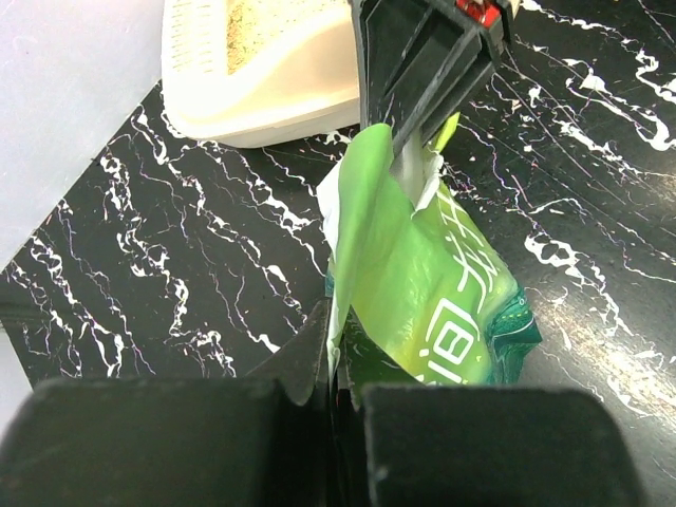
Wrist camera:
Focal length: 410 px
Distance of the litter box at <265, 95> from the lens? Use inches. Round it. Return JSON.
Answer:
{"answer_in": 14}
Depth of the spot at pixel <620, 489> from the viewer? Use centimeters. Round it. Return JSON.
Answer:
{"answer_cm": 3}
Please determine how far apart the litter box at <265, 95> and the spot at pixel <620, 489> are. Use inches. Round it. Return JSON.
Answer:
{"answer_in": 15}
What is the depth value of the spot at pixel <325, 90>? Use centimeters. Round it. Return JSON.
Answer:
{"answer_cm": 36}
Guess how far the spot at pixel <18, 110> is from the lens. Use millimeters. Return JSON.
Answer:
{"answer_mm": 480}
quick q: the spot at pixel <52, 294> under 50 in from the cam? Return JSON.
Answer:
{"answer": true}
